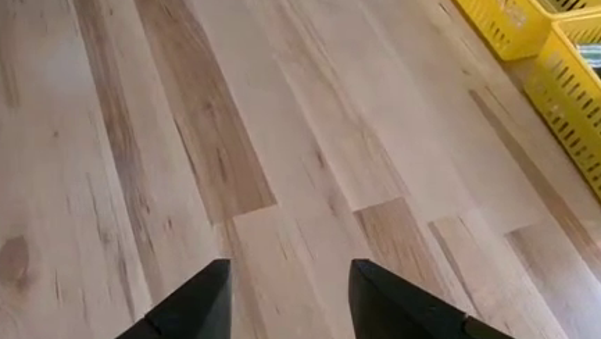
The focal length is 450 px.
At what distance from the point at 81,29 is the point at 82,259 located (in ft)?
0.59

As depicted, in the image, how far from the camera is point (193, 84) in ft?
1.04

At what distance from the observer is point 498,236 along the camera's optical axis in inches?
11.87

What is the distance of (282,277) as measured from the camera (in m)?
0.26

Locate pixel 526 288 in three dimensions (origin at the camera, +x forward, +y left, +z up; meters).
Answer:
(0.286, -0.138, -0.074)

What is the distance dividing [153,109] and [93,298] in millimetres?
132

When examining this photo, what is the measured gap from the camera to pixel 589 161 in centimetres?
33.3

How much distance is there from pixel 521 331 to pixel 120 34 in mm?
333

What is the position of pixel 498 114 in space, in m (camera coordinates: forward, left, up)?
(0.361, -0.149, 0.041)

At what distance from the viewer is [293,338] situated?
0.24 m

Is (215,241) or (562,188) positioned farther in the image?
(562,188)

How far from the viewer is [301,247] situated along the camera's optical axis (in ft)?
0.88

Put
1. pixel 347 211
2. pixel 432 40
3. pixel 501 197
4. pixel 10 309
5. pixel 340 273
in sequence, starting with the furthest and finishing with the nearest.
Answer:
pixel 432 40 → pixel 501 197 → pixel 347 211 → pixel 340 273 → pixel 10 309

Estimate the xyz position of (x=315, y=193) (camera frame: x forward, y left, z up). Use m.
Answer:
(0.291, -0.009, -0.016)

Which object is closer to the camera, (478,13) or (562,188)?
(562,188)

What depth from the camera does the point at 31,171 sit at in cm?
25.8

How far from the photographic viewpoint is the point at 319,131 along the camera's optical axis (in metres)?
0.32

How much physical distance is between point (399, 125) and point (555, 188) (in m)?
0.12

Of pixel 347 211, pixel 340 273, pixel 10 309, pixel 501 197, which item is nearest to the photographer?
pixel 10 309

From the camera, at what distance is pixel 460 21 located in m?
0.41

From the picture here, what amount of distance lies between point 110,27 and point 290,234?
0.682 ft

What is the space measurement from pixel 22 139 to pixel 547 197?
0.35 meters
